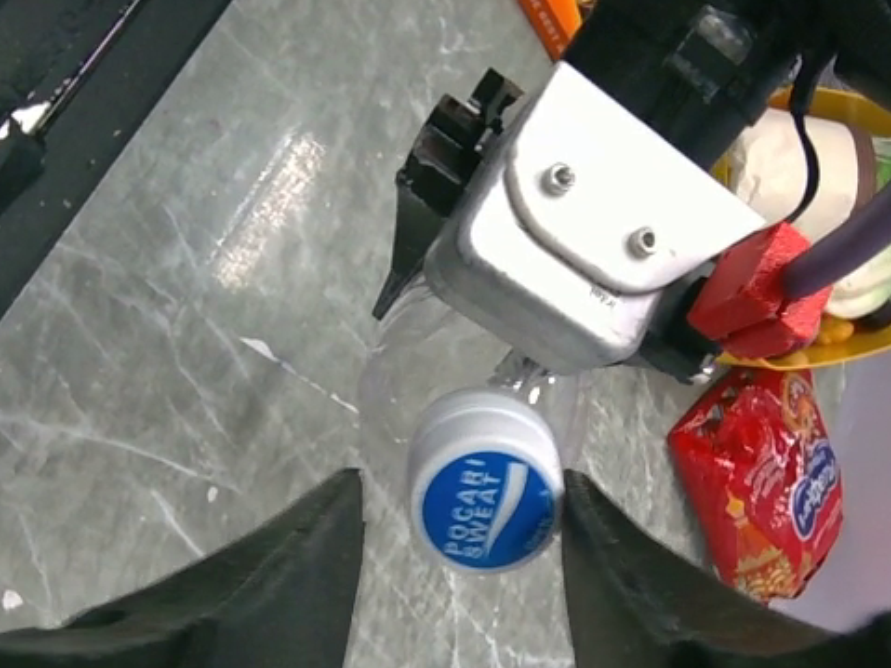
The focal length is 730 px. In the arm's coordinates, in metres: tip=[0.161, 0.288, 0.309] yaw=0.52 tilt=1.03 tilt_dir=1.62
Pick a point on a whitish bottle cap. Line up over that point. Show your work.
Whitish bottle cap: pixel (484, 462)
Spot straight below the gripper: (458, 488)
Gap right in the image: about -0.002 m
Gap up in the image: about 0.006 m
Image right, in the arm's axes = (cos(yaw), sin(yaw)) = (cos(0.52), sin(0.52)) = (0.868, 0.497)
Image up, in the arm's axes = (-sin(yaw), cos(yaw)) = (-0.497, 0.868)
Move = gap right * image right + gap up * image up = -0.002 * (0.868, 0.497) + 0.006 * (-0.497, 0.868) = (-0.005, 0.004) m
New position = tip + move = (0.161, 0.288) + (-0.005, 0.004) = (0.156, 0.292) m
Distance to move = sqrt((-0.005)^2 + 0.004^2) = 0.006 m
Lined up before moving (within 0.02 m)? 0.006 < 0.02, so yes
